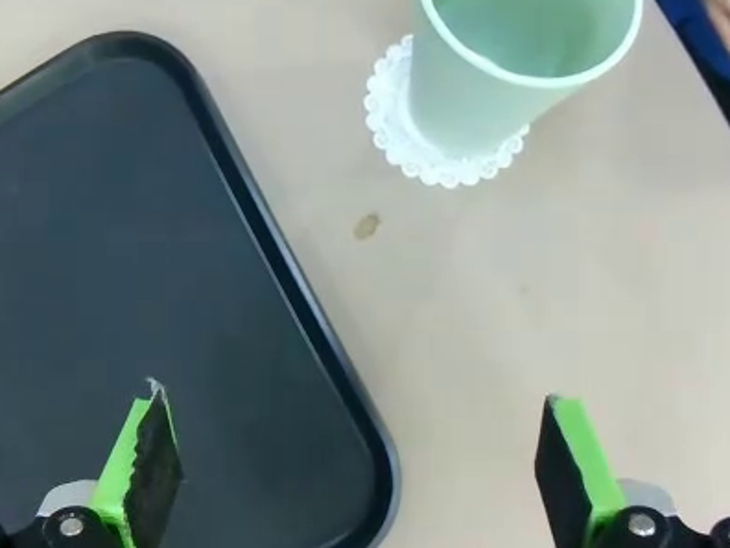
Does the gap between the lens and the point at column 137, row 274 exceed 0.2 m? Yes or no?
Yes.
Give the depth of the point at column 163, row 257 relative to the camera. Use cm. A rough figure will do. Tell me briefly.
The estimated depth of the point at column 163, row 257 from the camera is 36 cm.
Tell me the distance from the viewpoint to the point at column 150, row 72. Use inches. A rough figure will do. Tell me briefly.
In camera coordinates, the point at column 150, row 72 has a depth of 14 in.
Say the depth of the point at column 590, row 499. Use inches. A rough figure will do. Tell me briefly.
The depth of the point at column 590, row 499 is 4 in.
